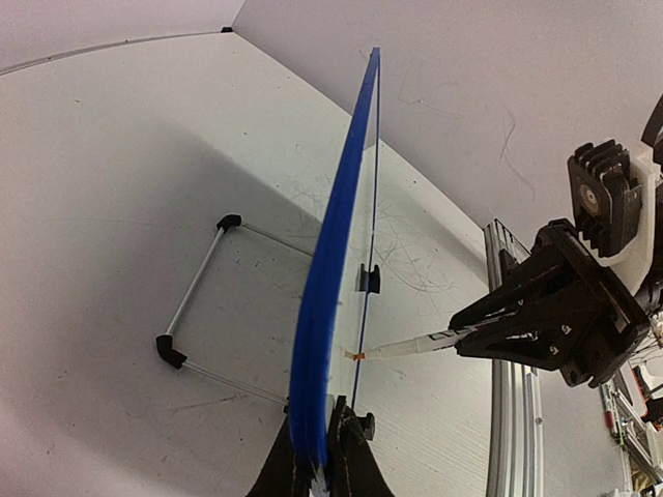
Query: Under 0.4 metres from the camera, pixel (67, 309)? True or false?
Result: True
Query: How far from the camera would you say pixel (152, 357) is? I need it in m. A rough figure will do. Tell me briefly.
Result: Maybe 0.21 metres.
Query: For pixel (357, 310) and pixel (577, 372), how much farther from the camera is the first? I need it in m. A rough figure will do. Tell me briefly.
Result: by 0.18 metres
